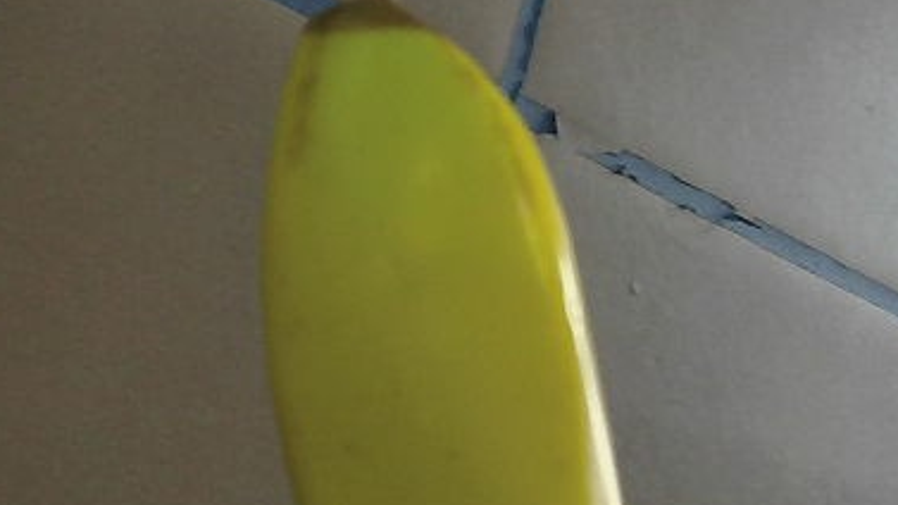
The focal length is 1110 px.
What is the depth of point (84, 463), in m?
0.285
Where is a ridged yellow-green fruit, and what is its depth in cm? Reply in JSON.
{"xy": [427, 344], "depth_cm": 10.9}
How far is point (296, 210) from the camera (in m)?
0.118
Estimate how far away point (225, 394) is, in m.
0.308
